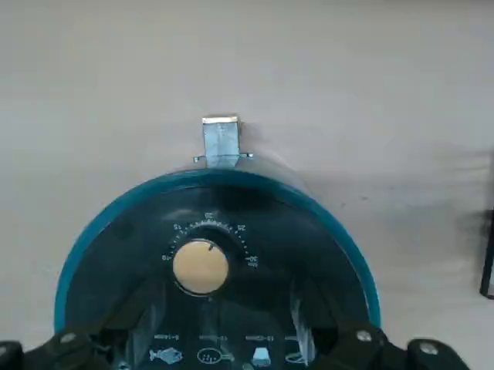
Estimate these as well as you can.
A sideways reach starts at the tan knob and ends at the air fryer. Which image direction is that, left or right?
right
In the camera's view, should the gripper head right or left to get from the air fryer to the tan knob?
left
